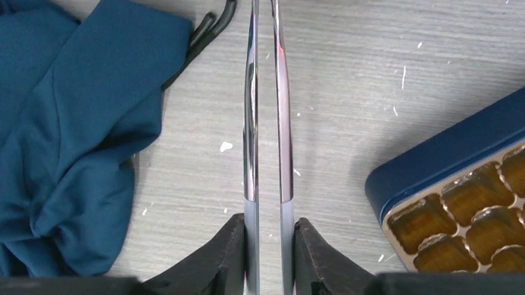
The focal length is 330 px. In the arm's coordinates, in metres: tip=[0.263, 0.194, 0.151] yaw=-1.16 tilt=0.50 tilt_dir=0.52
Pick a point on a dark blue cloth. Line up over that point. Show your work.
Dark blue cloth: pixel (61, 80)
Where the gripper would land: (281, 141)
Error right in the picture ≈ -0.158 m
Error up in the picture ≈ 0.053 m
Picture right, in the arm's axes = (cos(yaw), sin(yaw)) = (cos(-1.16), sin(-1.16)) = (0.399, -0.917)
Picture up, in the arm's axes = (-sin(yaw), cos(yaw)) = (0.917, 0.399)
Move = error right × picture right + error up × picture up = -0.158 × (0.399, -0.917) + 0.053 × (0.917, 0.399) = (-0.014, 0.166) m
Goal = tip + move = (0.263, 0.194) + (-0.014, 0.166) = (0.249, 0.360) m
Length of the move = √((-0.014)² + 0.166²) = 0.167 m
Lined up before the move (within 0.02 m)? 0.167 ≥ 0.02, so no
